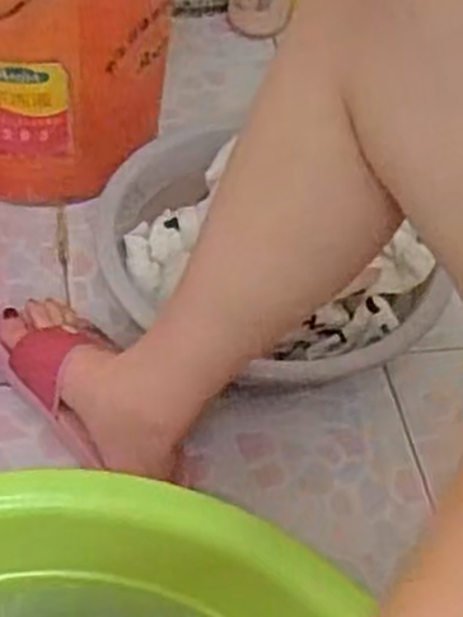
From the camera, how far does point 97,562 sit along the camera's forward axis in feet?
1.785

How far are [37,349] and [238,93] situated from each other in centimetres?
51.1

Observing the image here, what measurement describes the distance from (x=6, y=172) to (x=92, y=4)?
220 mm

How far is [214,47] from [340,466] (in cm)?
60.3

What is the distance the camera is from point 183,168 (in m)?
0.868

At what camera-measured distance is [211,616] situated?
0.546m

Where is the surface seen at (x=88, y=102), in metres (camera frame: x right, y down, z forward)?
(-0.140, -0.198, 0.850)

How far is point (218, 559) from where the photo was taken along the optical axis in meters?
0.535

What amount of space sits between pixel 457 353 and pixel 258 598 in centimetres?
41.7

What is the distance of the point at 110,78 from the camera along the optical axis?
2.755 feet

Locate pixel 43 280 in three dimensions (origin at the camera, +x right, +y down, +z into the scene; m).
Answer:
(-0.191, -0.028, 0.875)

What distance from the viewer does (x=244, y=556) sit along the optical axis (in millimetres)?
531

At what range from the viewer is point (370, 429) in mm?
809

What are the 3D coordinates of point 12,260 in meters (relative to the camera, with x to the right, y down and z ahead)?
(-0.223, -0.049, 0.874)

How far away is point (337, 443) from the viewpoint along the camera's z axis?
2.621 ft

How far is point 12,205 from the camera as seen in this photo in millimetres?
941

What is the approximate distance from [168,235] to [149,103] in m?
0.159
